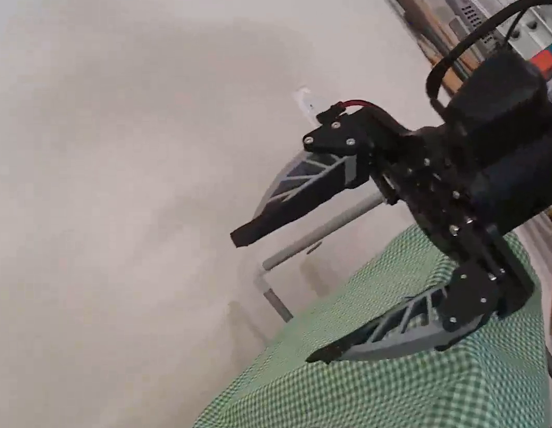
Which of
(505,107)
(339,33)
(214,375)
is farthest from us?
(339,33)

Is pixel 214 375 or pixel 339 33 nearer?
pixel 214 375

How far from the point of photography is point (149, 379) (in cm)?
52.3

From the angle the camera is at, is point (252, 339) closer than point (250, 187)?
Yes

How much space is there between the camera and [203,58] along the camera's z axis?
86.4 centimetres

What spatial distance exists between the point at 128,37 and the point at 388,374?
64.4cm

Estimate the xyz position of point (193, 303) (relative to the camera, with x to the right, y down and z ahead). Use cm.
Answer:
(-10.1, 10.3, 61.2)

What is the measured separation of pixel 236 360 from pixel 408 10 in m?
1.474

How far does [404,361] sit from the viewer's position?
0.310 m

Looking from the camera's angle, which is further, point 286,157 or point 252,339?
point 286,157

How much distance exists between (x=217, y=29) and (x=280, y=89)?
0.152m

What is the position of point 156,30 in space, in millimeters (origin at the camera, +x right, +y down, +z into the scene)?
(-184, -288, 820)

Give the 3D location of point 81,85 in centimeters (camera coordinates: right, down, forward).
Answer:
(-24.7, -16.7, 66.4)

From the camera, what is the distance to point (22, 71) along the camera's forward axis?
61.2cm

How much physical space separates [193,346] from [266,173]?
0.345m

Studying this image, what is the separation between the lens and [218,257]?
67.7cm

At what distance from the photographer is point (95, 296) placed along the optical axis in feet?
1.746

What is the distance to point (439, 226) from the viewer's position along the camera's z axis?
0.279 meters

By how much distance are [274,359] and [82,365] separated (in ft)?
0.638

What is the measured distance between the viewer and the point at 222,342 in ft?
2.010

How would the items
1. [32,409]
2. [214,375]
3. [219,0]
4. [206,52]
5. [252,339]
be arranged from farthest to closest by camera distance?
[219,0], [206,52], [252,339], [214,375], [32,409]

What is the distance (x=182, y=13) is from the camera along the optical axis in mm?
887

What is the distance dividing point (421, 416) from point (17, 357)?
0.375m
